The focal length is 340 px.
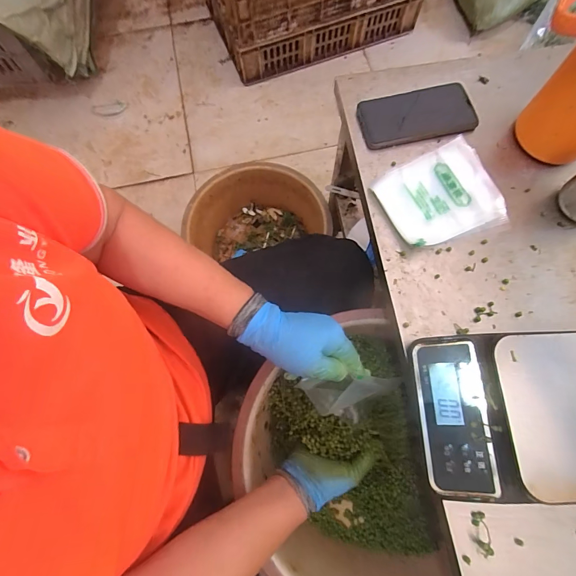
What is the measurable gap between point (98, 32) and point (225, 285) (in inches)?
58.07

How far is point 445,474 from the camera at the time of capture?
1.073ft

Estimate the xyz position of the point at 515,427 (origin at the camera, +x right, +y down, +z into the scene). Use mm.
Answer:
(209, 128, 314)

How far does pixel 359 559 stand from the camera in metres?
0.47

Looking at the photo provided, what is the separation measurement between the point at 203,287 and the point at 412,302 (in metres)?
0.24

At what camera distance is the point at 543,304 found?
0.40m

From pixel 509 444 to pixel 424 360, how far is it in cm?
10.1

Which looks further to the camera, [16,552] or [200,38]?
[200,38]

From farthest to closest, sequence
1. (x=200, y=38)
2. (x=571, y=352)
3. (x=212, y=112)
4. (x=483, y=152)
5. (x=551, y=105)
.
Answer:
(x=200, y=38)
(x=212, y=112)
(x=483, y=152)
(x=551, y=105)
(x=571, y=352)

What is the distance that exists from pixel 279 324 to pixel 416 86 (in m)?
0.40

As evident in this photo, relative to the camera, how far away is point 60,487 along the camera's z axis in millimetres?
193

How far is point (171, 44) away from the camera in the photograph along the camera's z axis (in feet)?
3.90

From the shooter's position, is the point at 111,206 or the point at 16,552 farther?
the point at 111,206

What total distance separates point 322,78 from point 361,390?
3.712 ft

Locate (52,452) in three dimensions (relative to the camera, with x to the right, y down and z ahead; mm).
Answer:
(-133, 92, 192)

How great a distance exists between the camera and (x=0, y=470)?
0.17 metres

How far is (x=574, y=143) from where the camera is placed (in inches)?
16.42

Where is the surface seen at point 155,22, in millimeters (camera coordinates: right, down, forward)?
(-480, -962, 1237)

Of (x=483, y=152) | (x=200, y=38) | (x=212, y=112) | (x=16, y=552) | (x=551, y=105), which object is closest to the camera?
(x=16, y=552)

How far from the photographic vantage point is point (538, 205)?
44.1cm

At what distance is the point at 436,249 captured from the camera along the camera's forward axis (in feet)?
1.37

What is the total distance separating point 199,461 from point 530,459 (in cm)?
32.0
